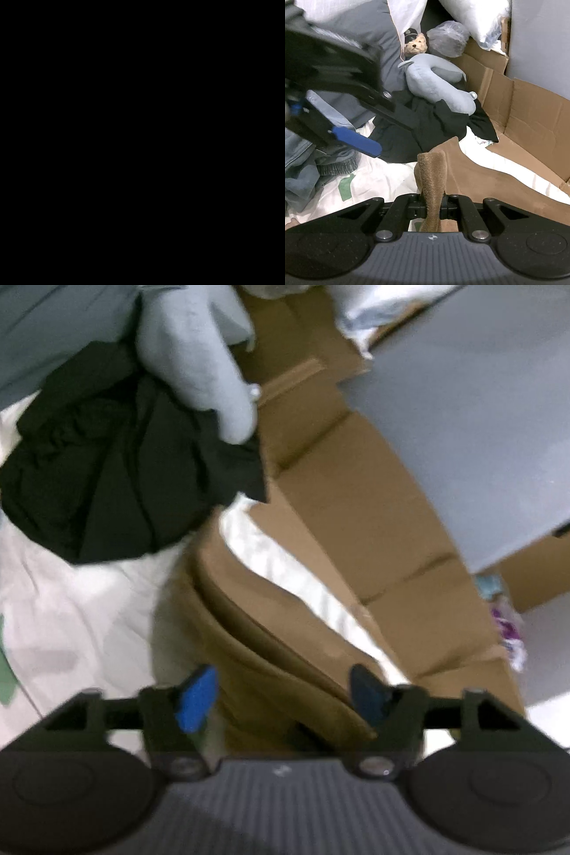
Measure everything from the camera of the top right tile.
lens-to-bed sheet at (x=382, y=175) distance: 14.5 in
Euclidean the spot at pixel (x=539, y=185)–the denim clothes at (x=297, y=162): 22.7 in
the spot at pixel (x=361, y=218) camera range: 2.6 in
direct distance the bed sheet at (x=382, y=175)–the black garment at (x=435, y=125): 8.0 in
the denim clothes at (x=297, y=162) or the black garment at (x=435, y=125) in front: the denim clothes
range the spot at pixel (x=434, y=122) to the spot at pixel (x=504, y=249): 17.1 in
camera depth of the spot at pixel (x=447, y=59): 27.0 in
